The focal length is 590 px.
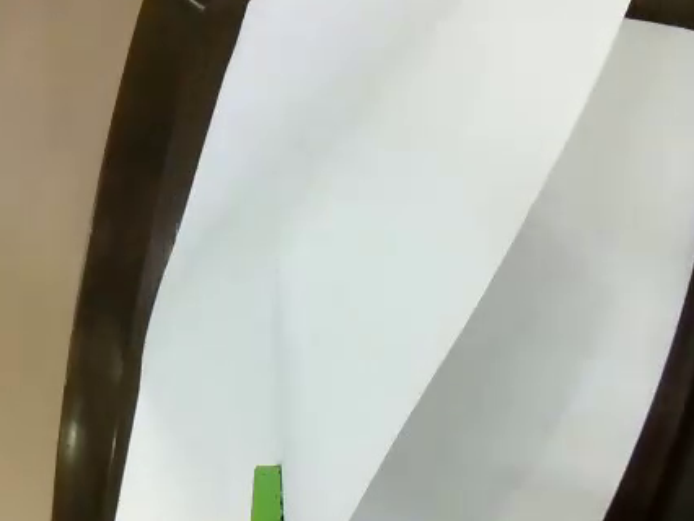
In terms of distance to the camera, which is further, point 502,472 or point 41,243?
point 41,243

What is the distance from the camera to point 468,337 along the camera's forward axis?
0.621 ft

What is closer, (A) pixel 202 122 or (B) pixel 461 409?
(B) pixel 461 409

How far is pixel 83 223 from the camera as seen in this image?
0.330 metres

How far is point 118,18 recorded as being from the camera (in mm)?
335

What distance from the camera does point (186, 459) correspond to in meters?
0.254

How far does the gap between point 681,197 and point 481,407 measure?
0.092m

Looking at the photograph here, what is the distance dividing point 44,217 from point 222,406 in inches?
8.23

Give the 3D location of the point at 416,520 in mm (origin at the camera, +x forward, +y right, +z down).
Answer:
(190, 26, 90)

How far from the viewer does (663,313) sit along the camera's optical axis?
0.513 feet

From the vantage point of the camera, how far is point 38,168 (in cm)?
37.2

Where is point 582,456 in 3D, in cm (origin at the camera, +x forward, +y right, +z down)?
(16.4, 7.4, 5.8)

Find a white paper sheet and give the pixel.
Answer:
(411, 243)

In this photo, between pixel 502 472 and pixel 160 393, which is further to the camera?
pixel 160 393

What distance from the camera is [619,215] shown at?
0.548 ft

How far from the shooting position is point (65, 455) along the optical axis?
0.915 ft

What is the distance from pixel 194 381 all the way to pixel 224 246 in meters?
0.063

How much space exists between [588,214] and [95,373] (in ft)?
0.800
